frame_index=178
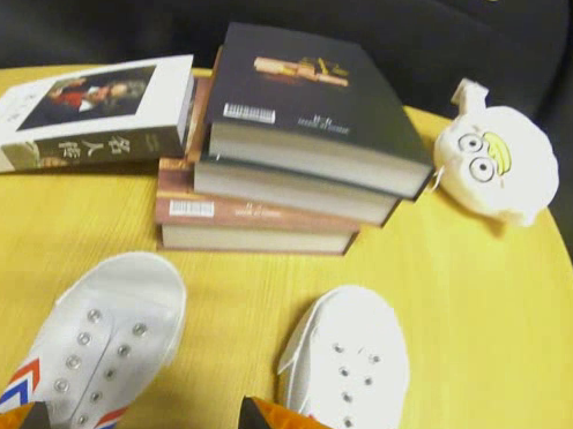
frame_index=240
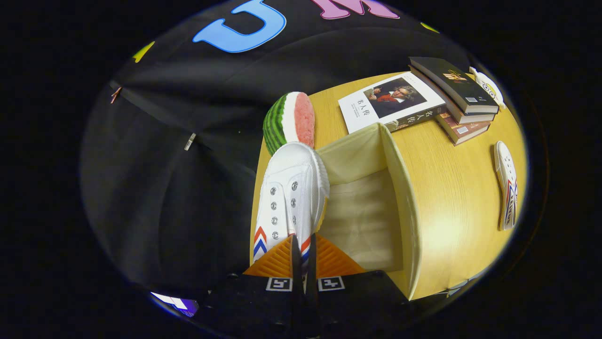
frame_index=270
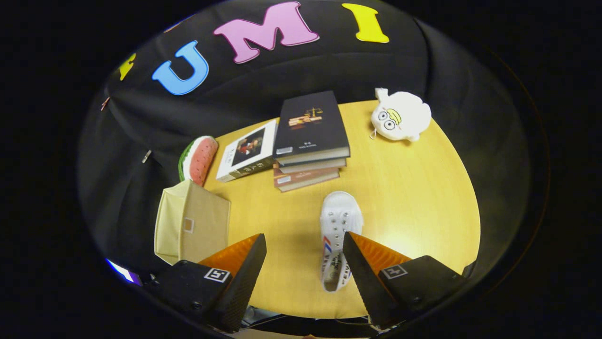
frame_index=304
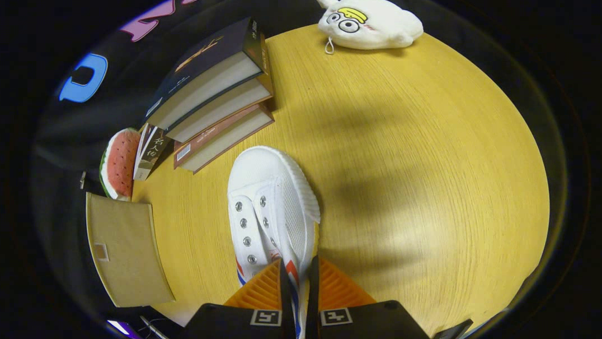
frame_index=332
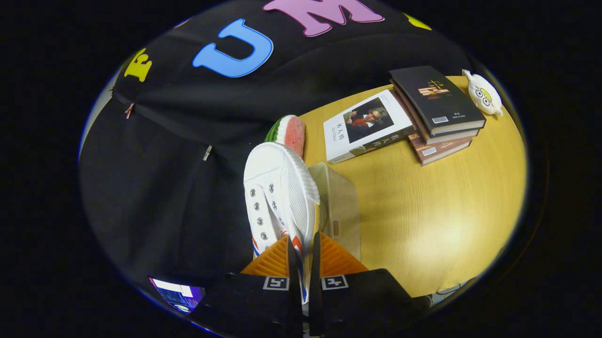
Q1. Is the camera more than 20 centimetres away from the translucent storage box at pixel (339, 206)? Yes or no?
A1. yes

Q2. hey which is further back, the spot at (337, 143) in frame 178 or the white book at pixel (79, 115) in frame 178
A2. the white book at pixel (79, 115) in frame 178

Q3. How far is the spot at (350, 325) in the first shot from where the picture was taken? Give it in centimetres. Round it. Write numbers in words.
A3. twenty-three centimetres

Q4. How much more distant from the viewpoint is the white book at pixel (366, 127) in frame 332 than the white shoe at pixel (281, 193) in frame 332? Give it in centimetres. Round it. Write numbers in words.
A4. twenty-five centimetres

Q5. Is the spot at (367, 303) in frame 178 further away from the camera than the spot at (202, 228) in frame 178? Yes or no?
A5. no

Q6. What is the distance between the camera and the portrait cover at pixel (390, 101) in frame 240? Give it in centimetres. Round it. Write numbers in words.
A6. thirty centimetres

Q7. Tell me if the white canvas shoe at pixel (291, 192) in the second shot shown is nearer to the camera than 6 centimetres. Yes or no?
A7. no

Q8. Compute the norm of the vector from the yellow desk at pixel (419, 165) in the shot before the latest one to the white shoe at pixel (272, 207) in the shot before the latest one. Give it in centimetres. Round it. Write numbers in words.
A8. fourteen centimetres

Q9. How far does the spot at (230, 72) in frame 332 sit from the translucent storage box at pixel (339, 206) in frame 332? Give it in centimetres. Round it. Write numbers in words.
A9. seventy-five centimetres

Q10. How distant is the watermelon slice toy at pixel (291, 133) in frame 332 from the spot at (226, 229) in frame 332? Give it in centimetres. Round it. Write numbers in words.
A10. eighty-five centimetres

